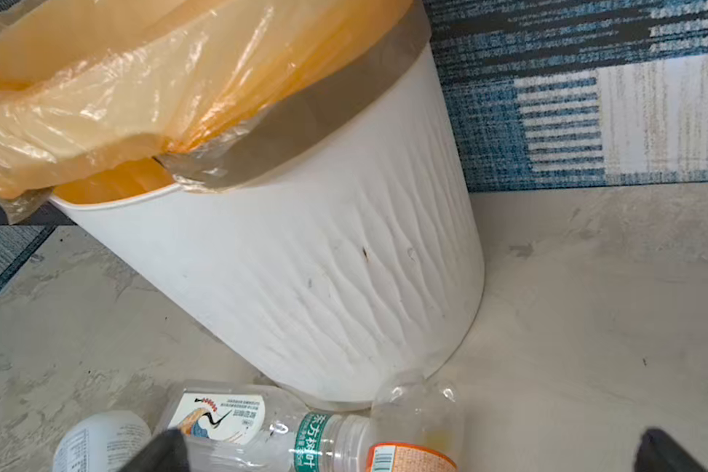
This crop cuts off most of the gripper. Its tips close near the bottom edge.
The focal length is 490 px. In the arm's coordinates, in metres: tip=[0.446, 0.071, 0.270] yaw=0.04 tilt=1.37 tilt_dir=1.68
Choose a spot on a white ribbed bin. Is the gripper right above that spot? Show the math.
White ribbed bin: at (327, 264)
Where the gripper would land: below the picture
Error right in the picture ≈ -0.078 m
Error up in the picture ≈ 0.146 m
Picture right, in the arm's axes = (cos(yaw), sin(yaw)) = (cos(0.04), sin(0.04)) = (0.999, 0.040)
Picture up, in the arm's axes = (-sin(yaw), cos(yaw)) = (-0.040, 0.999)
Move = error right × picture right + error up × picture up = -0.078 × (0.999, 0.040) + 0.146 × (-0.040, 0.999) = (-0.084, 0.143) m
New position = tip + move = (0.446, 0.071) + (-0.084, 0.143) = (0.362, 0.214) m
Distance to move = √((-0.084)² + 0.143²) = 0.166 m
Lined up (within 0.02 m)? 0.166 ≥ 0.02, so no
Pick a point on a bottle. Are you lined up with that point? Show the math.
Bottle: at (249, 428)
Where the gripper would land: below the picture
Error right in the picture ≈ -0.182 m
Error up in the picture ≈ 0.123 m
Picture right, in the arm's axes = (cos(yaw), sin(yaw)) = (cos(0.04), sin(0.04)) = (0.999, 0.040)
Picture up, in the arm's axes = (-sin(yaw), cos(yaw)) = (-0.040, 0.999)
Move = error right × picture right + error up × picture up = -0.182 × (0.999, 0.040) + 0.123 × (-0.040, 0.999) = (-0.187, 0.116) m
New position = tip + move = (0.446, 0.071) + (-0.187, 0.116) = (0.259, 0.187) m
Distance to move = √((-0.187)² + 0.116²) = 0.220 m
Lined up (within 0.02 m)? 0.220 ≥ 0.02, so no
